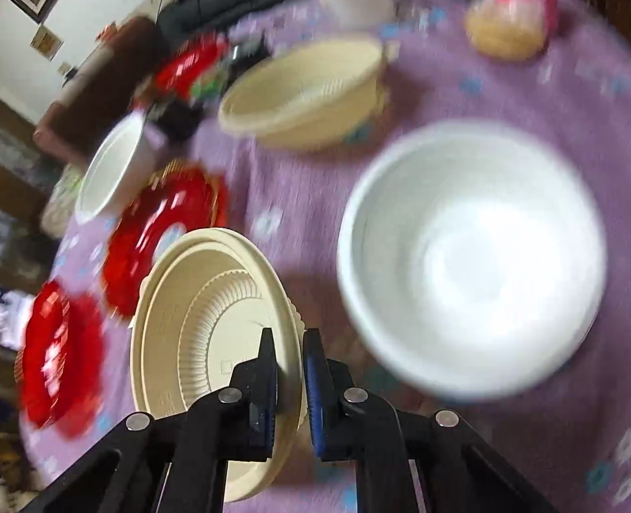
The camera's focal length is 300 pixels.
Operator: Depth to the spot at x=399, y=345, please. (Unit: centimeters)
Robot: 11.5 centimeters from the camera.
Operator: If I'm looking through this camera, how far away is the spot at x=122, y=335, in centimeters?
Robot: Somewhere near 24.0 centimeters.
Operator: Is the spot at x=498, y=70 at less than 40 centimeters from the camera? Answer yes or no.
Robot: Yes.
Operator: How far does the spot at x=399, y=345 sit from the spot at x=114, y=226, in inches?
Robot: Just about 14.7 inches.
